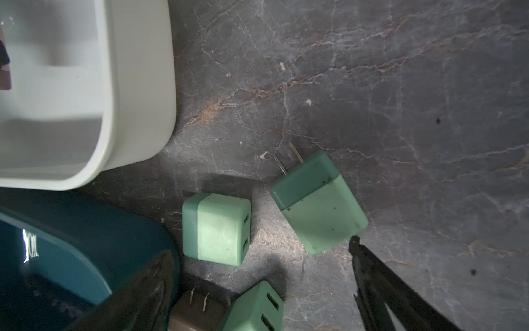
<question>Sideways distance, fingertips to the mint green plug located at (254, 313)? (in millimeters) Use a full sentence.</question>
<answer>The lateral offset of the mint green plug located at (254, 313) from the gripper fingertips is 5 millimeters to the left.</answer>
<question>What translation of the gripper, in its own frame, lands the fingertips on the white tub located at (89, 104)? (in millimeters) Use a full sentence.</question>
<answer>To bring the fingertips to the white tub, the gripper must move 168 millimeters to the left, 54 millimeters up and 120 millimeters forward.</answer>
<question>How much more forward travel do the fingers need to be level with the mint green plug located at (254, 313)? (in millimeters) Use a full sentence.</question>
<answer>The axial distance from the jaws to the mint green plug located at (254, 313) is 5 millimeters.</answer>
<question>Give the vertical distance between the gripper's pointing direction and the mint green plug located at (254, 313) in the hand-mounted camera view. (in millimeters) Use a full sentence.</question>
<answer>In the wrist view, the vertical jog that puts the tool tip in line with the mint green plug located at (254, 313) is 50 millimeters down.</answer>
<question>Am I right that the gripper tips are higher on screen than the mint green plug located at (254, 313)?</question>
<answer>Yes.</answer>
